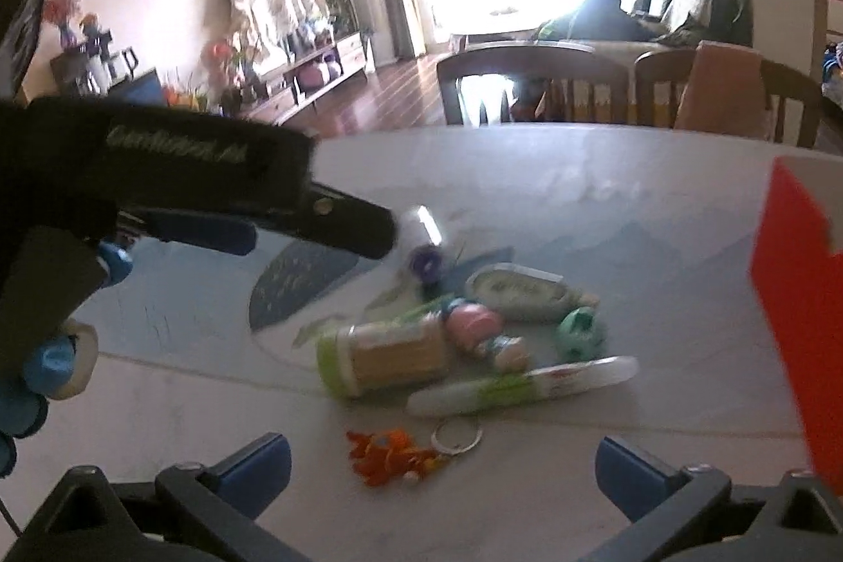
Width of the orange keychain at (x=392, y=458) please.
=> Somewhere near 0.029 m.
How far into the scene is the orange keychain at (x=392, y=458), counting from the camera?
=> The camera is 0.263 m from the orange keychain at (x=392, y=458).
